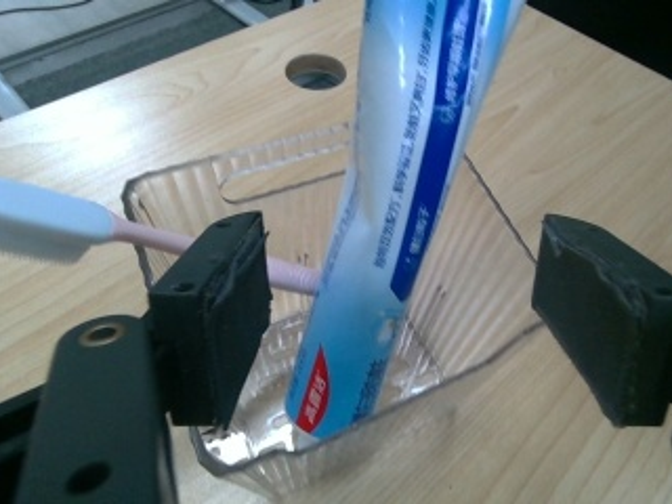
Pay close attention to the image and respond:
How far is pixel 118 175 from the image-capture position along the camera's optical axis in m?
0.298

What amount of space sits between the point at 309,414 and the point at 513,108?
0.295 meters

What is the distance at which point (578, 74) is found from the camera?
38.5 centimetres

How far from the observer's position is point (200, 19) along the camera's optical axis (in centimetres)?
147.1

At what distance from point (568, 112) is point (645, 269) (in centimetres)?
32.9

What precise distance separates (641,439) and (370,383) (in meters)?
0.153

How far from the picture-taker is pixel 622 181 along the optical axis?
0.311m

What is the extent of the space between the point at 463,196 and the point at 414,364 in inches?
3.96

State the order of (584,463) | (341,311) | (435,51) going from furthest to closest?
(584,463), (341,311), (435,51)

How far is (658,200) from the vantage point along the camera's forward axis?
302 millimetres

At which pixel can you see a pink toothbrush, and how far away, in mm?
(34, 215), 108 mm

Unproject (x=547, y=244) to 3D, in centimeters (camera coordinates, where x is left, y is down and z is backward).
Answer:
(-4.7, -0.2, -9.8)

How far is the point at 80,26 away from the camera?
141.7 cm

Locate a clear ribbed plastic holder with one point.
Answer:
(244, 179)

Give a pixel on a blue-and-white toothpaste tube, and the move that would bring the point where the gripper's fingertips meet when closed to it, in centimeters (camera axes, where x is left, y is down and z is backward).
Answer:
[402, 211], offset (-0.1, -1.5, -2.9)

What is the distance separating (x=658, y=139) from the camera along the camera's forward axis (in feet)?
1.114

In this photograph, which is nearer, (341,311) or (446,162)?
(446,162)

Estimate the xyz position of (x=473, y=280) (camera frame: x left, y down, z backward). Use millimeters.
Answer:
(-53, 11, -172)

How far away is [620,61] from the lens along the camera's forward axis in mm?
399

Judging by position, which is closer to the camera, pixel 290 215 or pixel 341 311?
pixel 341 311
